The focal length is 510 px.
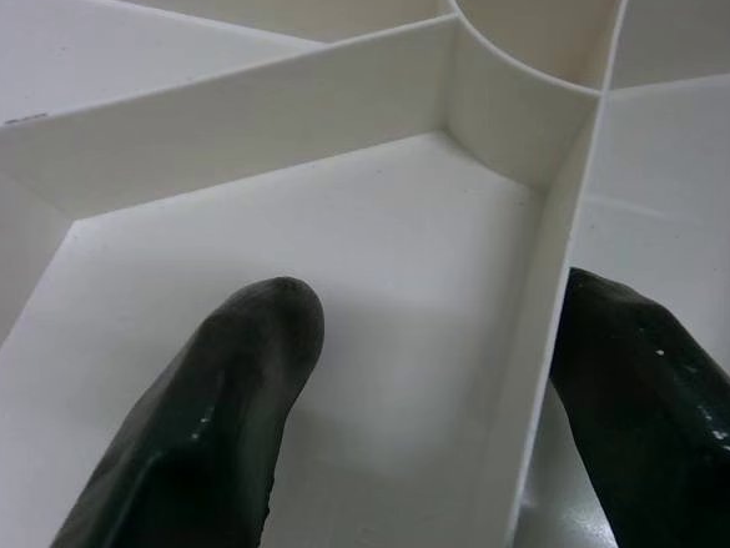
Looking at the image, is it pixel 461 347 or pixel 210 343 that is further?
pixel 461 347

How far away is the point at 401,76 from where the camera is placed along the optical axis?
0.113m

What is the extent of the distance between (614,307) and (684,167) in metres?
0.069

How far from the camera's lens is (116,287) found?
0.432 feet

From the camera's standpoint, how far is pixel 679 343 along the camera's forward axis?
0.215 feet

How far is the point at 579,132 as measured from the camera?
10.0 centimetres

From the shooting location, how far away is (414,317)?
11.5 centimetres

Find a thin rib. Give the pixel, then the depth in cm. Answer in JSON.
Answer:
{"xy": [543, 343], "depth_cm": 8.4}

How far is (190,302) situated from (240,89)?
51 mm

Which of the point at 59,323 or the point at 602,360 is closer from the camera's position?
the point at 602,360

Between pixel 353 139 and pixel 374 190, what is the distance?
0.014 m

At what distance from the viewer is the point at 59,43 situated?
0.163 metres

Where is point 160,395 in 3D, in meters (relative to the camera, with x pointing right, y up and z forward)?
(-0.025, -0.015, 0.062)

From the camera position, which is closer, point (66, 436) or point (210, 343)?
point (210, 343)

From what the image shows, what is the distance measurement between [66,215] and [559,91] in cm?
12.7

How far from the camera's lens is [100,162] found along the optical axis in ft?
0.401

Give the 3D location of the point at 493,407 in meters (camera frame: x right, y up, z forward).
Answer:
(0.026, -0.027, 0.103)

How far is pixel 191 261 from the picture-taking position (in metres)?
0.130
